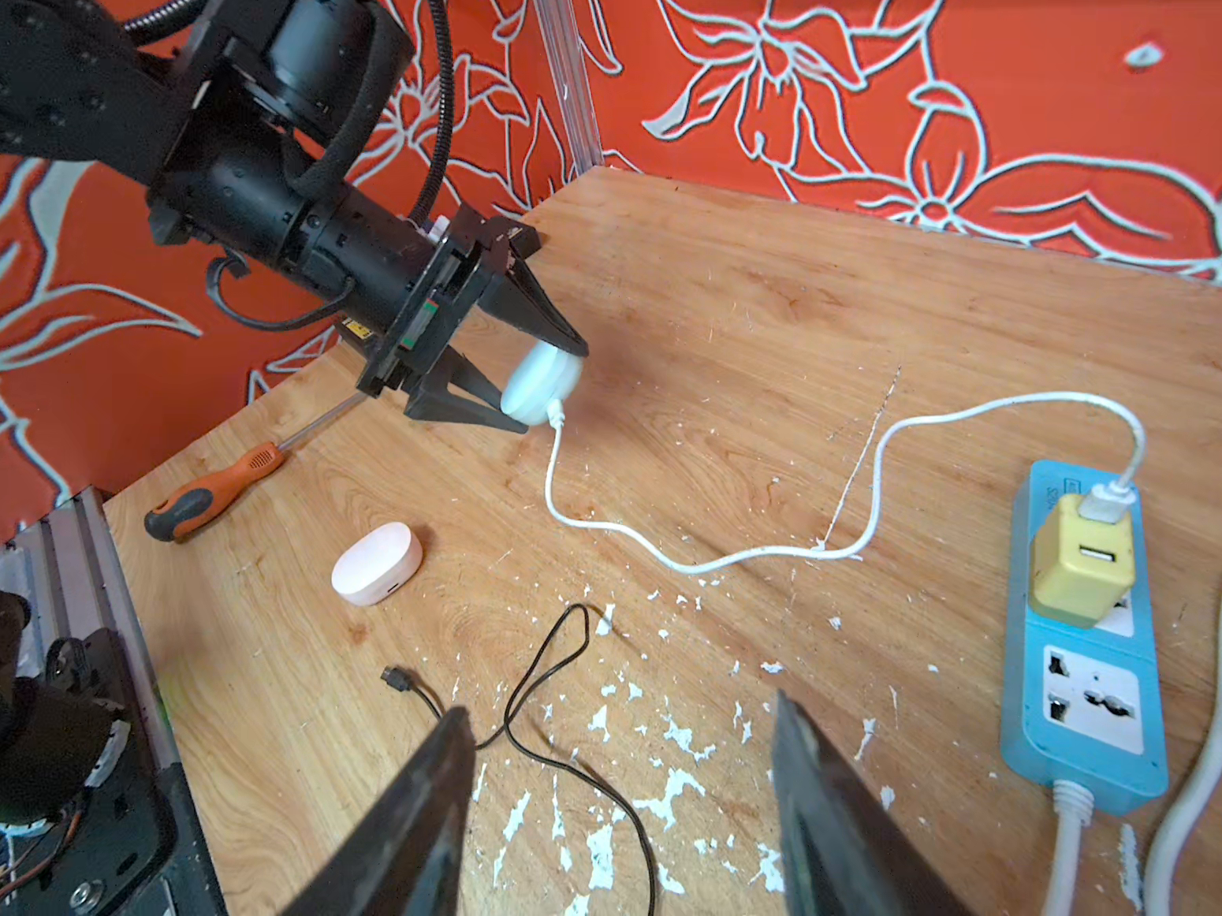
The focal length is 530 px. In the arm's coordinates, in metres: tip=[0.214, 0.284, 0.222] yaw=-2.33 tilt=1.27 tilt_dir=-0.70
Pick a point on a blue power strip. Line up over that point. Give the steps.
Blue power strip: at (1089, 731)
Spot straight below the gripper: (717, 901)
Gap right in the picture ≈ 0.168 m
Gap up in the picture ≈ 0.049 m
Picture right, in the arm's axes = (cos(yaw), sin(yaw)) = (cos(-2.33), sin(-2.33)) = (-0.688, -0.725)
Picture up, in the arm's axes = (-sin(yaw), cos(yaw)) = (0.725, -0.688)
Move = gap right × picture right + gap up × picture up = 0.168 × (-0.688, -0.725) + 0.049 × (0.725, -0.688) = (-0.080, -0.156) m
Target = tip + move = (0.214, 0.284) + (-0.080, -0.156) = (0.134, 0.128) m
Length of the move = √((-0.080)² + (-0.156)²) = 0.175 m
Already lined up (within 0.02 m)? 0.175 ≥ 0.02, so no
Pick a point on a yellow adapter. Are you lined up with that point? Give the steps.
Yellow adapter: at (1082, 571)
Spot straight below the gripper: (717, 901)
Gap right in the picture ≈ 0.173 m
Gap up in the picture ≈ 0.092 m
Picture right, in the arm's axes = (cos(yaw), sin(yaw)) = (cos(-2.33), sin(-2.33)) = (-0.688, -0.725)
Picture up, in the arm's axes = (-sin(yaw), cos(yaw)) = (0.725, -0.688)
Move = gap right × picture right + gap up × picture up = 0.173 × (-0.688, -0.725) + 0.092 × (0.725, -0.688) = (-0.052, -0.189) m
Target = tip + move = (0.214, 0.284) + (-0.052, -0.189) = (0.162, 0.095) m
Length of the move = √((-0.052)² + (-0.189)²) = 0.196 m
Lined up (within 0.02 m)? 0.196 ≥ 0.02, so no
